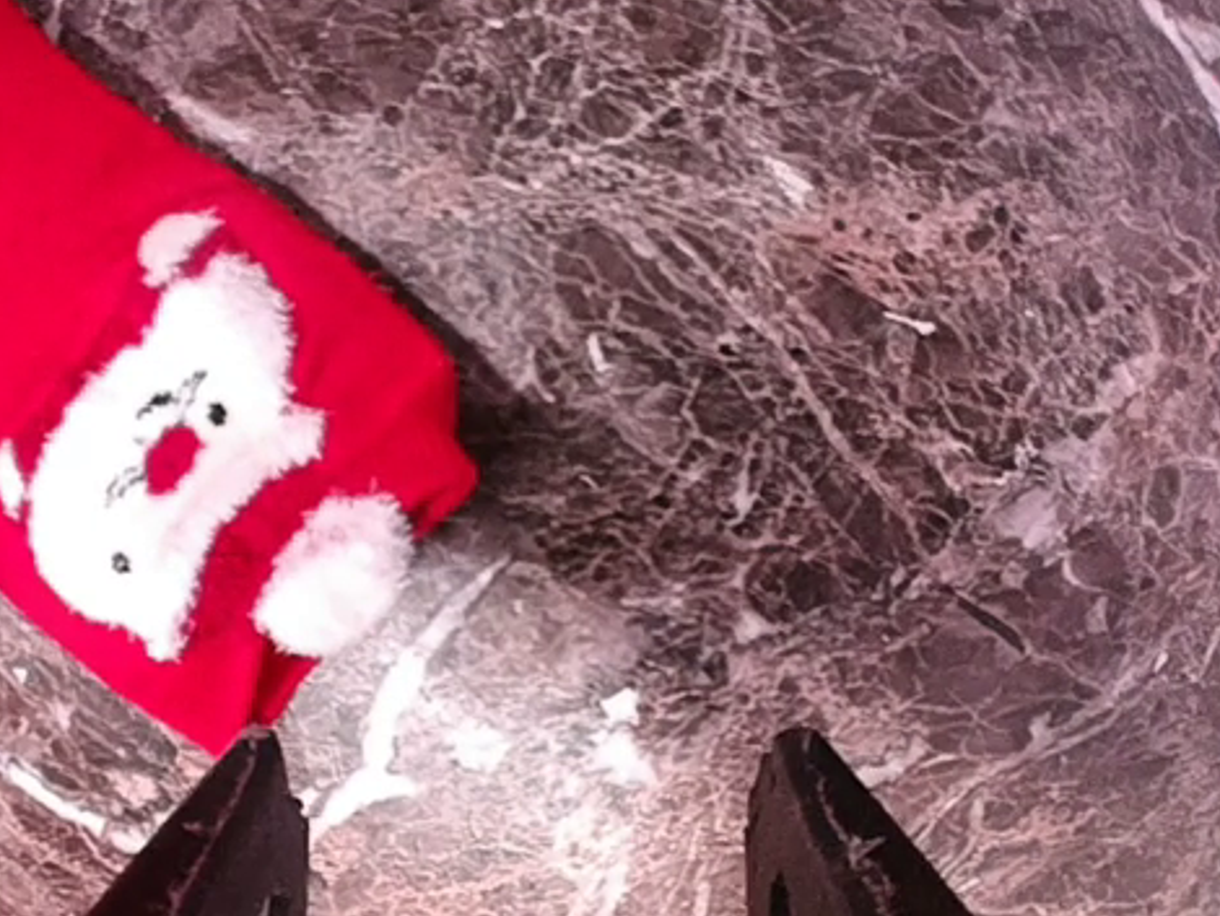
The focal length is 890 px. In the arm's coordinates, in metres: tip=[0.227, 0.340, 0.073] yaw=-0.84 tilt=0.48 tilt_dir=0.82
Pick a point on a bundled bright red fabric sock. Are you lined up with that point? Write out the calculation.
Bundled bright red fabric sock: pixel (107, 364)
Where the gripper would land: (554, 609)
Error right in the picture ≈ -0.069 m
Error up in the picture ≈ 0.040 m
Picture right, in the arm's axes = (cos(yaw), sin(yaw)) = (cos(-0.84), sin(-0.84)) = (0.667, -0.745)
Picture up, in the arm's axes = (-sin(yaw), cos(yaw)) = (0.745, 0.667)
Move = error right × picture right + error up × picture up = -0.069 × (0.667, -0.745) + 0.040 × (0.745, 0.667) = (-0.016, 0.078) m
Goal = tip + move = (0.227, 0.340) + (-0.016, 0.078) = (0.211, 0.418) m
Length of the move = √((-0.016)² + 0.078²) = 0.080 m
Lined up (within 0.02 m)? 0.080 ≥ 0.02, so no
